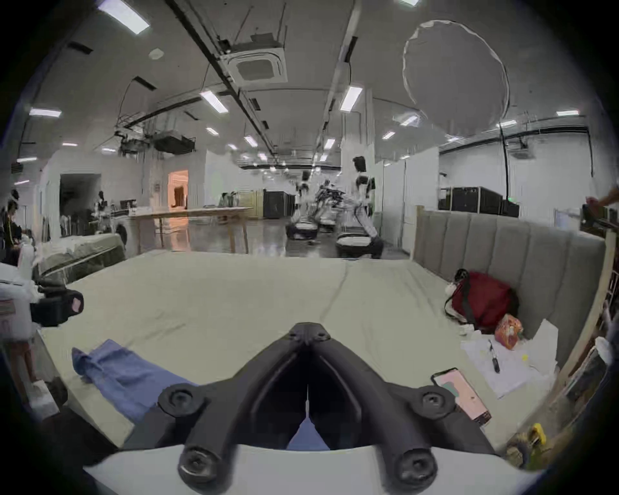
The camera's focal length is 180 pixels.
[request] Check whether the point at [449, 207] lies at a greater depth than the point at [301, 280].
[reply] yes
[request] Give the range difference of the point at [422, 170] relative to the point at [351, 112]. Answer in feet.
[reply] around -8.8 ft
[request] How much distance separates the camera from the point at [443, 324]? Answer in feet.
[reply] around 1.4 ft
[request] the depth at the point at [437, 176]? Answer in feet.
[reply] around 6.7 ft
